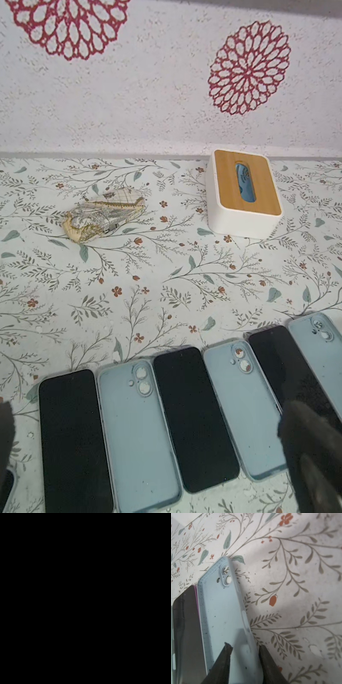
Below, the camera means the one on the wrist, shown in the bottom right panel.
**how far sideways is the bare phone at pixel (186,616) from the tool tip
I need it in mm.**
96 left

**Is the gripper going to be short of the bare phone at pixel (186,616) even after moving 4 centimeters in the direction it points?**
Yes

